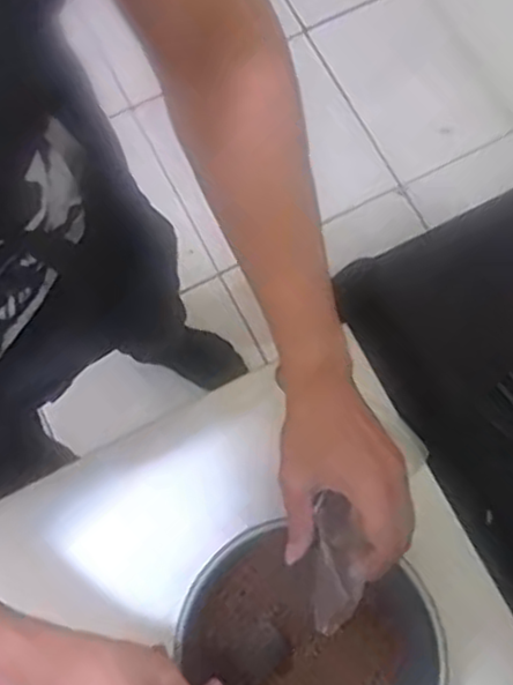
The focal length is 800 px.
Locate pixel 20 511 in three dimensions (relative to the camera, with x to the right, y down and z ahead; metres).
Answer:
(-0.208, 0.148, 0.725)

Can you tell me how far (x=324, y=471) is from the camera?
1.814 feet

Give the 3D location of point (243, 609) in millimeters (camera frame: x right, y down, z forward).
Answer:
(-10, 218, 670)

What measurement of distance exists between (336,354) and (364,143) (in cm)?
108.2

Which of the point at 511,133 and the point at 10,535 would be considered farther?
the point at 511,133

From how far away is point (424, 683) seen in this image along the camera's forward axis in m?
0.631

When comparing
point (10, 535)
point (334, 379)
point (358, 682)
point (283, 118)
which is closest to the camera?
point (283, 118)

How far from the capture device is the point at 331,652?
657 mm

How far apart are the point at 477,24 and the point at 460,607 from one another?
1174 millimetres

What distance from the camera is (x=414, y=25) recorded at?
159.0 cm

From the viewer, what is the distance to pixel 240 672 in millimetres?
662

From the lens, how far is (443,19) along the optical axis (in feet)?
5.076

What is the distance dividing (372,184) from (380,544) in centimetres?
110.8

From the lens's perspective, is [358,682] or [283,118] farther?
[358,682]

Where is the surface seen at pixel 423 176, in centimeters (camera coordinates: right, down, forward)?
(32.7, -32.6, 155.0)

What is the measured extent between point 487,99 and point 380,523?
3.937 feet

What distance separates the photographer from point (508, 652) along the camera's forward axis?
2.281ft

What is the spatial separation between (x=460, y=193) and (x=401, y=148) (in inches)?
6.63

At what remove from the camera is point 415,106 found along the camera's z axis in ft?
5.259

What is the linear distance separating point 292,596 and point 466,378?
24.7 cm

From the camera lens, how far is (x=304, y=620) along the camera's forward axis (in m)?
0.678

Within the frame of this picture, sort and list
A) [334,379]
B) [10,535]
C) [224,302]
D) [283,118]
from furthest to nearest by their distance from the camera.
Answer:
1. [224,302]
2. [10,535]
3. [334,379]
4. [283,118]
